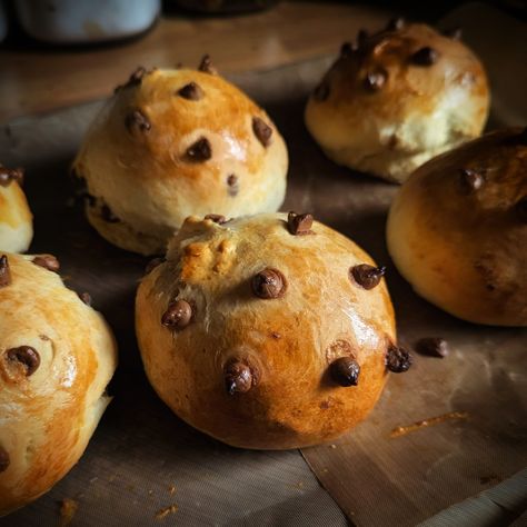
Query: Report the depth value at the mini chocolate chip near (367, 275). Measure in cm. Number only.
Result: 29.4
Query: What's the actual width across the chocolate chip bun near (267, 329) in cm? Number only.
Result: 8.0
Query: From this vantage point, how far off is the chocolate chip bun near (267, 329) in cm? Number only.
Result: 28.0
